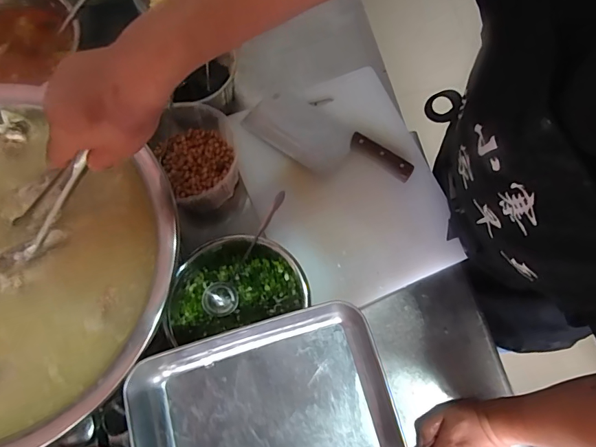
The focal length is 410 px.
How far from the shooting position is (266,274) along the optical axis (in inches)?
22.96

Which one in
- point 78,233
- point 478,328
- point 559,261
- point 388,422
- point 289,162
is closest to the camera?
point 559,261

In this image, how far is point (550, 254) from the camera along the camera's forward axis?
0.286m

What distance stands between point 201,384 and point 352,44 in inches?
23.86

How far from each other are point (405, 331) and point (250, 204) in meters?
0.322

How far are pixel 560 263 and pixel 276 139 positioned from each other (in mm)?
517

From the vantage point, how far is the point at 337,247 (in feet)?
2.118

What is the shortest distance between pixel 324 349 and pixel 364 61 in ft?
1.741

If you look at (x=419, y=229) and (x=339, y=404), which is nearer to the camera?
(x=339, y=404)

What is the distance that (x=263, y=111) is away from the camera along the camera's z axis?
73.2 cm

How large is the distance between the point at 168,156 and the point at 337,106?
0.985ft

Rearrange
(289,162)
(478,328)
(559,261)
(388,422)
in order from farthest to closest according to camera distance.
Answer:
(289,162), (478,328), (388,422), (559,261)

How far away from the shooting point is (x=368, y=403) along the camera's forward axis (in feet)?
1.445

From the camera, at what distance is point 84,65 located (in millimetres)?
372

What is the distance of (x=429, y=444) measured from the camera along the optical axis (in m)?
0.529

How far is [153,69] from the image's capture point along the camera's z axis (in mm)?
345

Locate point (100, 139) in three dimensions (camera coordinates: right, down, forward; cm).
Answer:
(-16.6, -7.1, 37.3)

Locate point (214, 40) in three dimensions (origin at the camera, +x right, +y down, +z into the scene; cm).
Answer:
(-6.8, -15.6, 36.2)

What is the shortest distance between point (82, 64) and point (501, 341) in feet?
2.367

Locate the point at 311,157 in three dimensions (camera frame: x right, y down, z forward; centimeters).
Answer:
(2.7, -11.2, 69.2)

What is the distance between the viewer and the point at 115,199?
0.513m

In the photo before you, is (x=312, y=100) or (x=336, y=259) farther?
(x=312, y=100)

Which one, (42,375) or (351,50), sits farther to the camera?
(351,50)
